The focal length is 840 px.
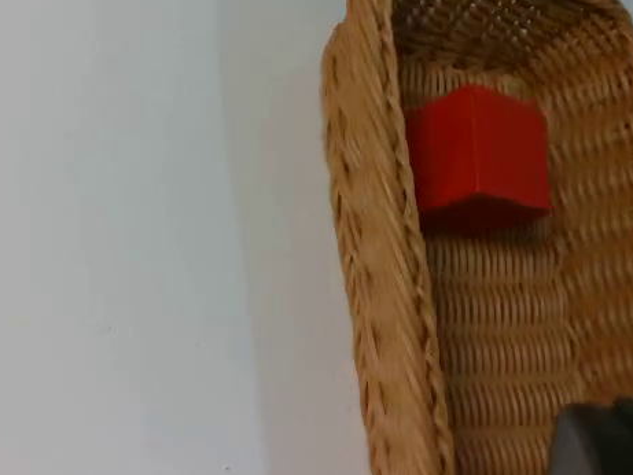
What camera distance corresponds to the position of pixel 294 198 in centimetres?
37.8

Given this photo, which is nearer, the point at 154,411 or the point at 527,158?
the point at 154,411

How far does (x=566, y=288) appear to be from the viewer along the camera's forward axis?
1.513ft

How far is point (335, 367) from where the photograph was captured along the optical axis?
364mm

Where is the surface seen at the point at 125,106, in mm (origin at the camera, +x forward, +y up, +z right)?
(346, 54, -79)

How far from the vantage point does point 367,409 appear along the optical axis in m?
0.352

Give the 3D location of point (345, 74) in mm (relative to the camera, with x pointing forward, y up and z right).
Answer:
(373, 72, 13)

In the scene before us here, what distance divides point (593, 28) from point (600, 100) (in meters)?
0.040

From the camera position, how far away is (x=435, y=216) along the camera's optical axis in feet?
1.301

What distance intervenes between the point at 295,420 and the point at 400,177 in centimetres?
10.8

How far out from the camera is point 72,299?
0.311 metres

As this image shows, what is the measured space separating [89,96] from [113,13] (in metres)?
0.043

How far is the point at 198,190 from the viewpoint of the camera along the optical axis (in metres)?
0.353

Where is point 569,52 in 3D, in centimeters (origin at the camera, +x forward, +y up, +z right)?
(47.4, 10.3, 14.1)

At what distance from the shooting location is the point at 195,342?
33.3 centimetres

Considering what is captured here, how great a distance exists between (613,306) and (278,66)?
0.211 meters

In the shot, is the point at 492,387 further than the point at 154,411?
Yes

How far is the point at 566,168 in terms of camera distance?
0.471 m

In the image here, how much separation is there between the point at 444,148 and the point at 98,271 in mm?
166

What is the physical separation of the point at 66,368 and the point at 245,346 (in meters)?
0.073

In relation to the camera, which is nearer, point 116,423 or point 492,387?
point 116,423
